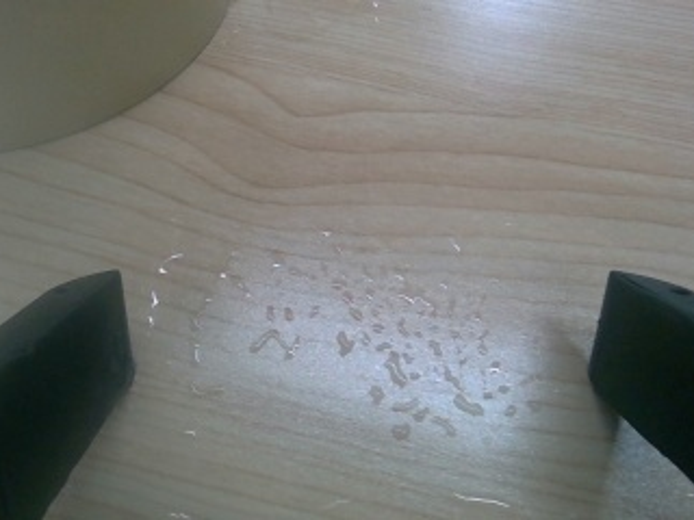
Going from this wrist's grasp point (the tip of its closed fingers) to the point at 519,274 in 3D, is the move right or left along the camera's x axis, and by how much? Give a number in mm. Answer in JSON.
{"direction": "right", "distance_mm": 38}

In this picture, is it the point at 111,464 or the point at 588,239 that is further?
the point at 588,239

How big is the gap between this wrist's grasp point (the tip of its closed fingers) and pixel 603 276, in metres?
0.06

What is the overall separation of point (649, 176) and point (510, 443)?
0.262 feet

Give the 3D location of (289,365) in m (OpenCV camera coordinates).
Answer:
(-0.013, 0.023, 0.101)

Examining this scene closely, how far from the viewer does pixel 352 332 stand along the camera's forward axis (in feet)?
0.34

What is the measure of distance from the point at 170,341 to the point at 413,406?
53mm

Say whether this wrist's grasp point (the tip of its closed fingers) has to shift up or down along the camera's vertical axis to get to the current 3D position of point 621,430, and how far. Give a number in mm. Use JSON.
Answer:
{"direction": "down", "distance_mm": 26}

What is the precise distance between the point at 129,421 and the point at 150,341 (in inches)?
0.66

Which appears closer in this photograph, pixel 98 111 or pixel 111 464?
pixel 111 464

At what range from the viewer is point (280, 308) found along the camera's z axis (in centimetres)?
10.6

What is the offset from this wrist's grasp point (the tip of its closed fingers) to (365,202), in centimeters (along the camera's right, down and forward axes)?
(0.3, -2.1, 0.7)

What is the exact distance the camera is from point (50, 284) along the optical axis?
0.11 metres

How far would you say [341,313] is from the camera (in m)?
0.11

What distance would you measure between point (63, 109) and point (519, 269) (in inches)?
4.73

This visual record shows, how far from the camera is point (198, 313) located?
0.10m

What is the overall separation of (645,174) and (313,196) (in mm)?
87

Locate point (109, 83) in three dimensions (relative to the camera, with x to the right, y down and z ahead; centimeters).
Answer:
(-6.2, -4.6, 11.8)

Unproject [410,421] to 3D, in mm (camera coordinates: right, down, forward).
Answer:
(13, 33, 97)

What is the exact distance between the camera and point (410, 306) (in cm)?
10.8

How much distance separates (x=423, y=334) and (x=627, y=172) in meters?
0.07

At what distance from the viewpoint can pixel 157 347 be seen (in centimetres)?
9.6

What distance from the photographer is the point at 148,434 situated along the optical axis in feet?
0.30

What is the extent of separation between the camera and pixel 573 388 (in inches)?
3.86

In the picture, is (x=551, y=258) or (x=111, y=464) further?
(x=551, y=258)
